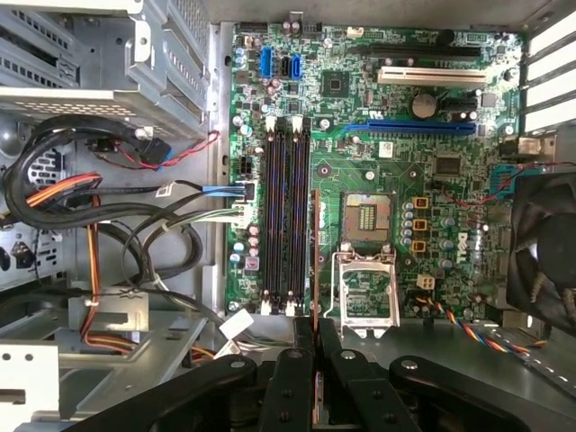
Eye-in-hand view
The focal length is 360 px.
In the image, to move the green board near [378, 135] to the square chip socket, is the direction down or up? down
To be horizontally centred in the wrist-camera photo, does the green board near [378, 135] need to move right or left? left
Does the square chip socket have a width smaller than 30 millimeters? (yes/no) no
